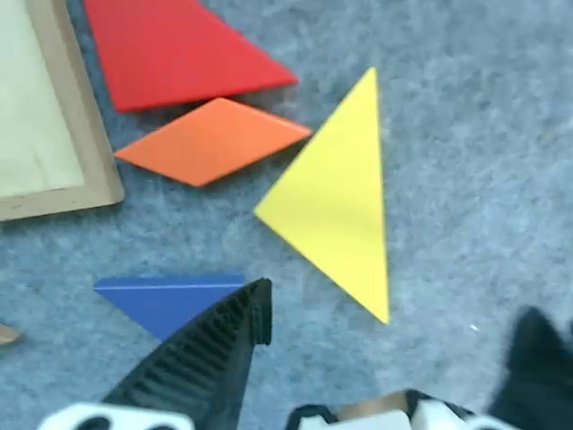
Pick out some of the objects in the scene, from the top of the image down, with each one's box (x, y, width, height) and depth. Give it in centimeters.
red triangle block: [84, 0, 213, 111], 13.9 cm
small wooden piece: [0, 0, 124, 221], 15.7 cm
yellow triangle block: [255, 68, 134, 254], 15.2 cm
red triangle block: [115, 99, 197, 87], 14.7 cm
blue triangle block: [94, 275, 150, 66], 17.0 cm
small wooden piece: [0, 324, 21, 21], 18.3 cm

